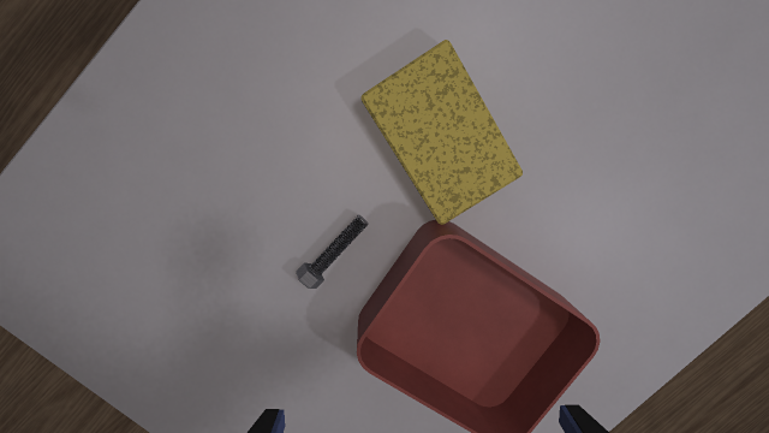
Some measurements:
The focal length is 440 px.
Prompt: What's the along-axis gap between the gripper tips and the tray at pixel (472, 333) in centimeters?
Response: Around 23.0 centimeters

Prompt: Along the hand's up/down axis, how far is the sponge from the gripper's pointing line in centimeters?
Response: Up 7.7 centimeters

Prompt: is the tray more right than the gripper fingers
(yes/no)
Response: Yes

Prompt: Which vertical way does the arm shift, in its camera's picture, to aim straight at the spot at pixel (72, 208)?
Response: Up

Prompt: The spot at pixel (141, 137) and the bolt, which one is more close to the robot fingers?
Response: The bolt

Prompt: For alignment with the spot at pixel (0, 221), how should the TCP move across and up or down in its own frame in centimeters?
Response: Left 31.0 centimeters / up 0.9 centimeters

